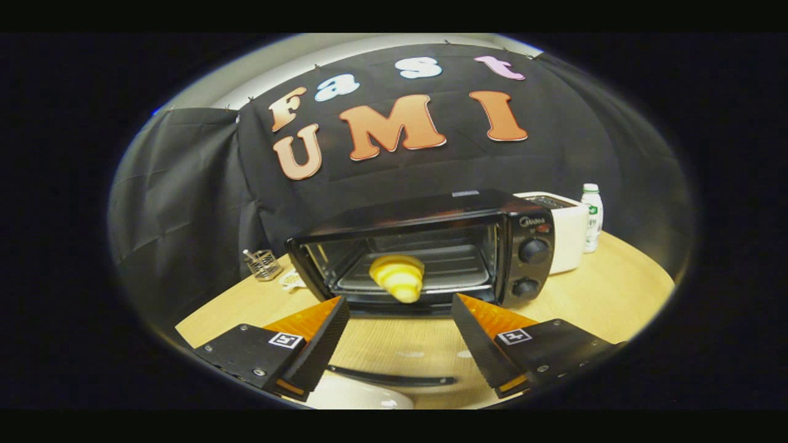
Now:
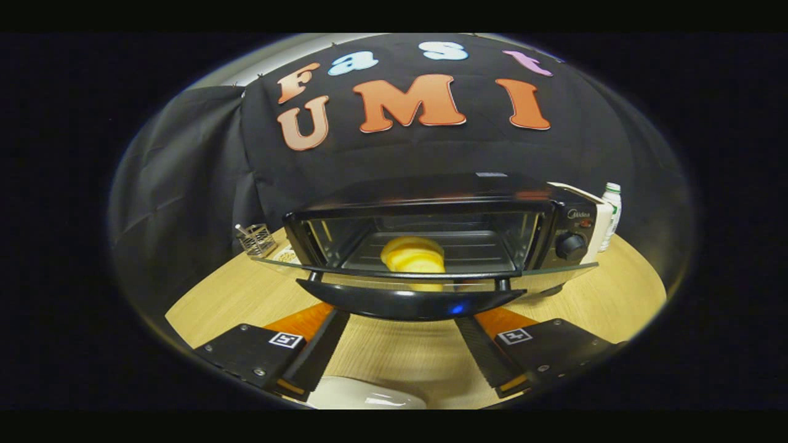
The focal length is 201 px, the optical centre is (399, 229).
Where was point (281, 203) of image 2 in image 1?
[283, 230]
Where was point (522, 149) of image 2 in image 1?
[504, 161]
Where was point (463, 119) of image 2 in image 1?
[443, 140]
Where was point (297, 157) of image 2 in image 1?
[296, 186]
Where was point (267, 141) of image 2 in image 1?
[266, 169]
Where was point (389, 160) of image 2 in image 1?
[380, 184]
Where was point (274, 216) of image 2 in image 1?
[278, 243]
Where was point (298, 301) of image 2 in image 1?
hidden
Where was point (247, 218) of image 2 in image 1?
[253, 244]
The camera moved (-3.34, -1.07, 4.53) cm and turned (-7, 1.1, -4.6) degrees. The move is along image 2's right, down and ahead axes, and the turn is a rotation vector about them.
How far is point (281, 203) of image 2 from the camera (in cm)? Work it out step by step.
Match in image 1: (283, 230)
Lens distortion: too large to triangulate
Depth by eye ≈ 92.4 cm
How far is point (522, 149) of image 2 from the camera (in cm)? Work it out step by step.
Match in image 1: (504, 161)
Lens distortion: too large to triangulate
Depth by eye ≈ 55.1 cm
